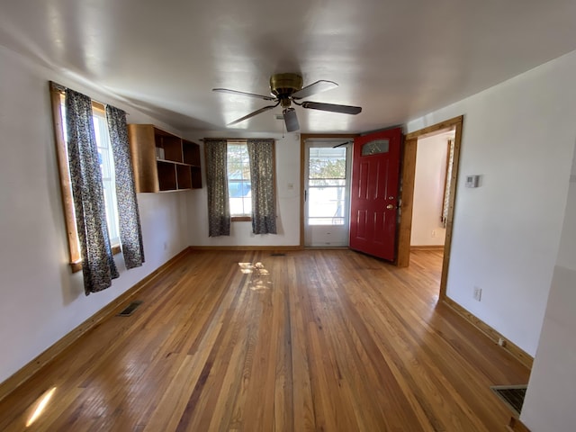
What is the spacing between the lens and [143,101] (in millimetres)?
2545

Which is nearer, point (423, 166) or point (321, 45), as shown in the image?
point (321, 45)

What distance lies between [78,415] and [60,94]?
2.29 metres

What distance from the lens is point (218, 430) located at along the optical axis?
1.32m

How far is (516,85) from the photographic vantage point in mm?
1871

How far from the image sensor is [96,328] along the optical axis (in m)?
2.22

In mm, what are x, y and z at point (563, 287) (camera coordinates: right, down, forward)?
(1366, 354, 1171)

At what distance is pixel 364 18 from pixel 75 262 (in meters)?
2.73

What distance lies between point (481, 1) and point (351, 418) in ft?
7.33

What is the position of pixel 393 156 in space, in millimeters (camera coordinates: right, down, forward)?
(1638, -927, 3662)

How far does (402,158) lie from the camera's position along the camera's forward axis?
11.9 ft

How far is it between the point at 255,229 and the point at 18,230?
3083 millimetres

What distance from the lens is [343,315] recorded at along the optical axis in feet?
7.97

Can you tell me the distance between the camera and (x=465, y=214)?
2.44 m

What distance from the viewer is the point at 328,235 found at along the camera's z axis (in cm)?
471

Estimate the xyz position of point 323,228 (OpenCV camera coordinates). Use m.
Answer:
(0.70, 0.24, 4.69)

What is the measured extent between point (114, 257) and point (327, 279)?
258cm

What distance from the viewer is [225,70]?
175cm

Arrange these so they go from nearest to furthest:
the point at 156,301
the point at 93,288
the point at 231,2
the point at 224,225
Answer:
the point at 231,2
the point at 93,288
the point at 156,301
the point at 224,225

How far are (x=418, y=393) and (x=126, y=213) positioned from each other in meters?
3.08

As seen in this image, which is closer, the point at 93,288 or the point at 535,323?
the point at 535,323

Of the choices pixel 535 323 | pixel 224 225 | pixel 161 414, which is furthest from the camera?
pixel 224 225
